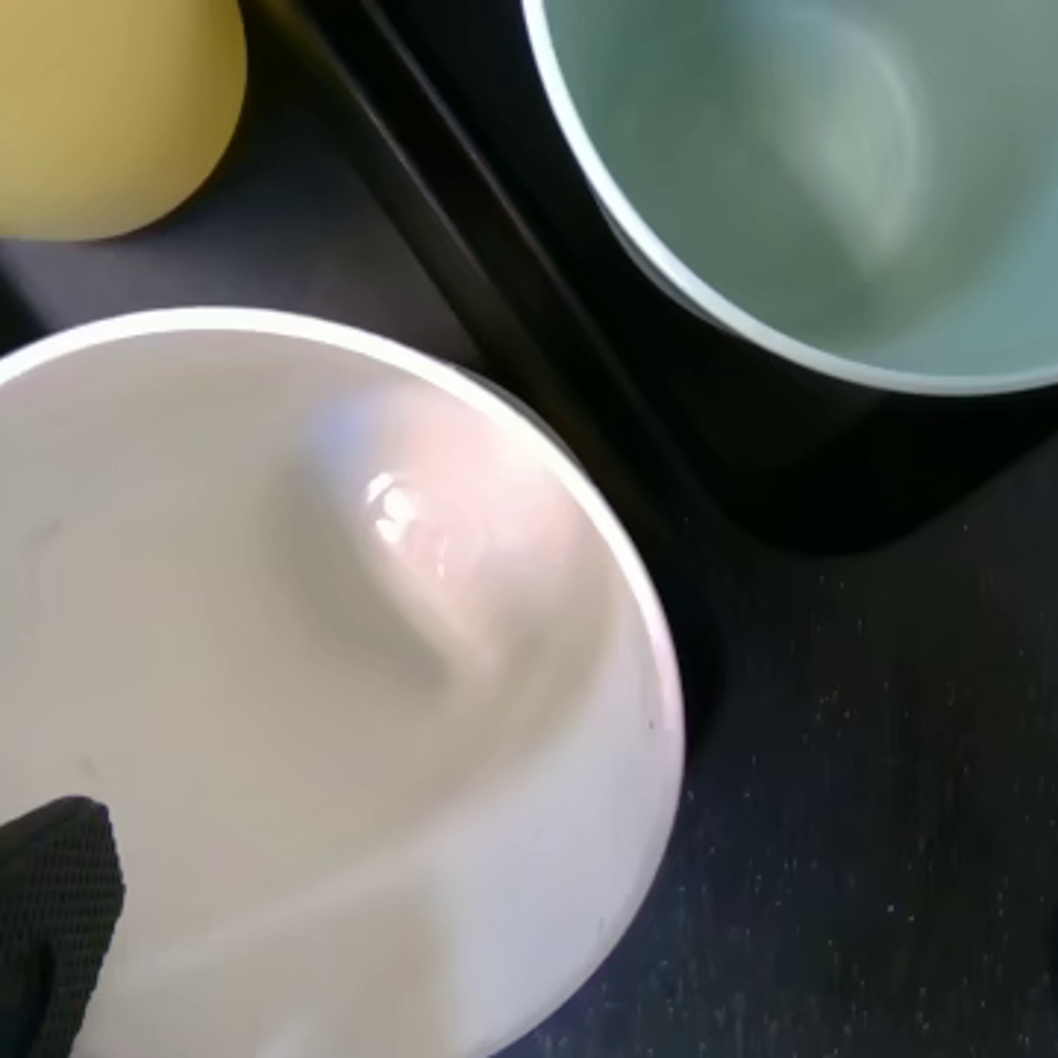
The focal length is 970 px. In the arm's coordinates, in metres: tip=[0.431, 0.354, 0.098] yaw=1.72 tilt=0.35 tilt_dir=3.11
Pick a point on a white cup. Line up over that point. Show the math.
White cup: at (233, 677)
Where the gripper would land: (565, 723)
Gap right in the image: about -0.051 m
Gap up in the image: about 0.005 m
Image right, in the arm's axes = (cos(yaw), sin(yaw)) = (cos(1.72), sin(1.72)) = (-0.149, 0.989)
Image up, in the arm's axes = (-sin(yaw), cos(yaw)) = (-0.989, -0.149)
Move = gap right * image right + gap up * image up = -0.051 * (-0.149, 0.989) + 0.005 * (-0.989, -0.149) = (0.003, -0.051) m
New position = tip + move = (0.431, 0.354) + (0.003, -0.051) = (0.434, 0.303) m
Length of the move = sqrt(0.003^2 + (-0.051)^2) = 0.051 m
Already lined up (within 0.02 m)? 0.051 >= 0.02, so no
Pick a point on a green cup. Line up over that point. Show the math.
Green cup: at (936, 177)
Where the gripper would land: (565, 723)
Gap right in the image: about 0.056 m
Gap up in the image: about 0.084 m
Image right, in the arm's axes = (cos(yaw), sin(yaw)) = (cos(1.72), sin(1.72)) = (-0.149, 0.989)
Image up, in the arm's axes = (-sin(yaw), cos(yaw)) = (-0.989, -0.149)
Move = gap right * image right + gap up * image up = 0.056 * (-0.149, 0.989) + 0.084 * (-0.989, -0.149) = (-0.091, 0.043) m
New position = tip + move = (0.431, 0.354) + (-0.091, 0.043) = (0.340, 0.397) m
Length of the move = sqrt((-0.091)^2 + 0.043^2) = 0.101 m
Already lined up (within 0.02 m)? 0.101 >= 0.02, so no
